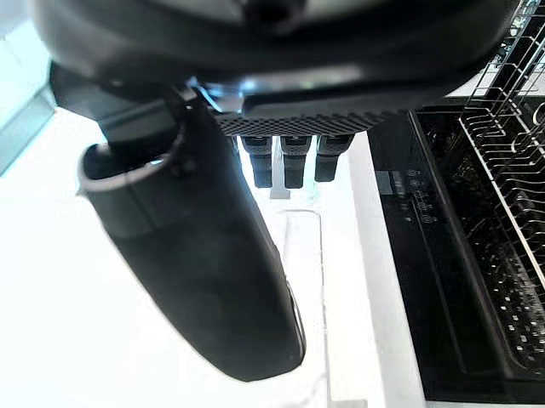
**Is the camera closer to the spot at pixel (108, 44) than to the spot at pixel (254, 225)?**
yes

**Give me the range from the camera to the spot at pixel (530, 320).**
0.321 m

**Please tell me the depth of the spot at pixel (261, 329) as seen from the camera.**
0.069 m

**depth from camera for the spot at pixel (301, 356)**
0.080 m

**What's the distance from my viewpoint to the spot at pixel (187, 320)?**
0.063 m

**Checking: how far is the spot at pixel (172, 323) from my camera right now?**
0.064 m

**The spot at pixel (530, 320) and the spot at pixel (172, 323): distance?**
0.452 m

